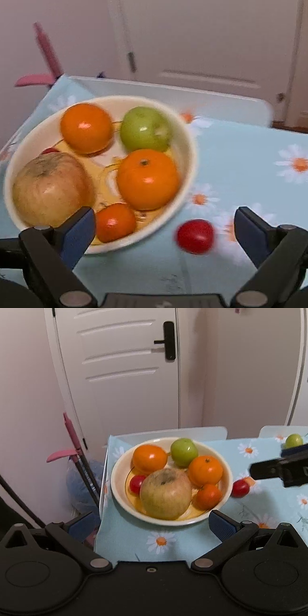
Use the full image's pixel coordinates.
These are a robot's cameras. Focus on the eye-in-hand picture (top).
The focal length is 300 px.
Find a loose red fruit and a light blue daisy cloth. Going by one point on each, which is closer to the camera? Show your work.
Loose red fruit: pixel (195, 236), depth ≈ 23.6 cm
Light blue daisy cloth: pixel (279, 196), depth ≈ 27.6 cm
Depths: 23.6 < 27.6
Answer: loose red fruit
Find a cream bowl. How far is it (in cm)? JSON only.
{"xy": [190, 151], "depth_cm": 28.5}
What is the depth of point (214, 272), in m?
0.233
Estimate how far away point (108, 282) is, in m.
0.235
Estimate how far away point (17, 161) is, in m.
0.304
